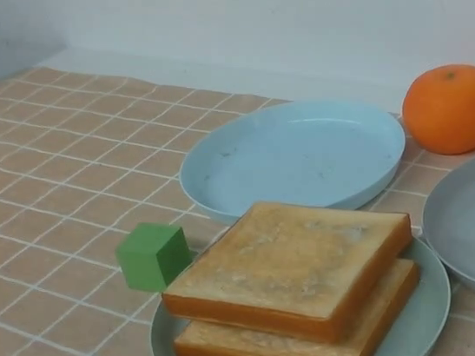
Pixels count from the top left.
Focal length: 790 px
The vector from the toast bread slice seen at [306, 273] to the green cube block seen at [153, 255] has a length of 125 mm.
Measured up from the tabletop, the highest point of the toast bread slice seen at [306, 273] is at 50 mm.
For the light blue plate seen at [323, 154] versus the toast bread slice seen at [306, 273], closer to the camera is the toast bread slice.
